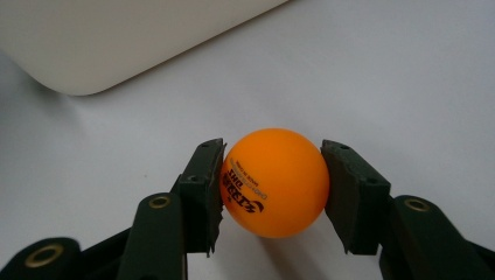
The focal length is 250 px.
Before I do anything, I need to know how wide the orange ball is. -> Around 32 millimeters across.
